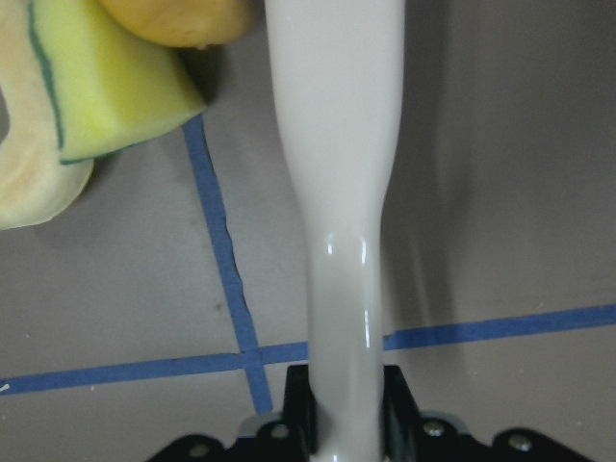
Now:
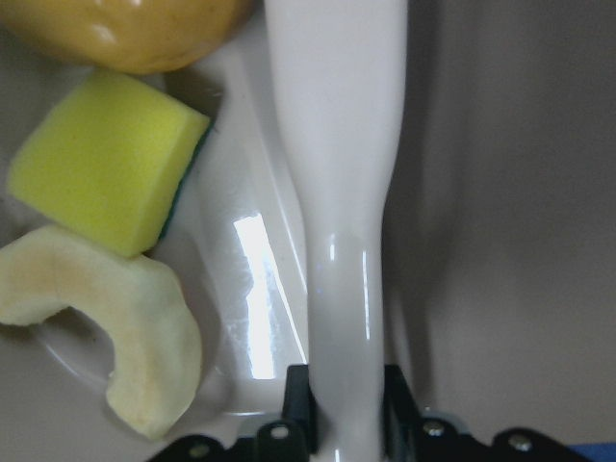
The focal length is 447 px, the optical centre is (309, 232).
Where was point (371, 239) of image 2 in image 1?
moved
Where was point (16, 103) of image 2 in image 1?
out of view
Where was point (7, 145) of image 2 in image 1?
out of view
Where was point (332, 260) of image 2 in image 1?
moved
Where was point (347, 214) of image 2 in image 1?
moved
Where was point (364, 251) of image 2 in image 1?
moved
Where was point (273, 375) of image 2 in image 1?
out of view
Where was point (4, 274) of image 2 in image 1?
out of view
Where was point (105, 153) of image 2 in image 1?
out of view
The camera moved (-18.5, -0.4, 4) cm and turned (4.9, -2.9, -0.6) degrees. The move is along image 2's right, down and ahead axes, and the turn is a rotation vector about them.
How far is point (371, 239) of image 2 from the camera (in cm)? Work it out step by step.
Same point in image 1: it moved, so can't triangulate
Estimated depth ≈ 12.7 cm
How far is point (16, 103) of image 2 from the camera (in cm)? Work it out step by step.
Same point in image 1: out of view, so can't triangulate
Estimated depth ≈ 19.3 cm
